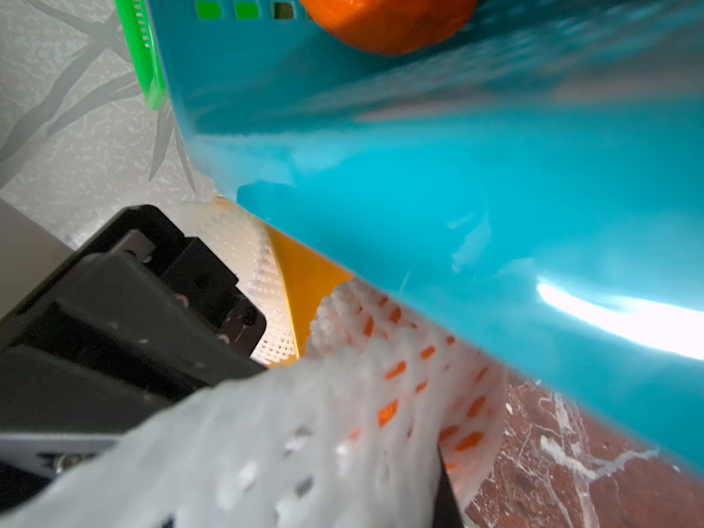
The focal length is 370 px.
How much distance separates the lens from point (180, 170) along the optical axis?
74.0 centimetres

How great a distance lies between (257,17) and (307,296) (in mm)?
143

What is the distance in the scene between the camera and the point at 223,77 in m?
0.15

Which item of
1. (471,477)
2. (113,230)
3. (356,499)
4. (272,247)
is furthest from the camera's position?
(272,247)

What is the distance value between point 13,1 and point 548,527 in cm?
87.3

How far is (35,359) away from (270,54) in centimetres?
12.1

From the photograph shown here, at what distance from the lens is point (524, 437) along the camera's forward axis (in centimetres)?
17.2

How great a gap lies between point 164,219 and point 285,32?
8.5cm

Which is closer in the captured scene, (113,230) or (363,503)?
(363,503)

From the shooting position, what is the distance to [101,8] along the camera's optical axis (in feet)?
2.13

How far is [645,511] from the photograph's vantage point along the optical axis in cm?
12.5

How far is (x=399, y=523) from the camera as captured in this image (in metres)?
0.06

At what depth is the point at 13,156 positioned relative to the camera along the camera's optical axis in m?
0.65

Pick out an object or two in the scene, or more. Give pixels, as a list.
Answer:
- net (293, 453)

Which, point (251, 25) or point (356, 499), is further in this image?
point (251, 25)

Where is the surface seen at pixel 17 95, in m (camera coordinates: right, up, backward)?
(-0.498, 0.241, -0.633)

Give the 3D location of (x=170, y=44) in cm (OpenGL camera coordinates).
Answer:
(-6.7, 7.7, -14.7)

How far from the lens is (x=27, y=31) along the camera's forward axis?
2.036 ft
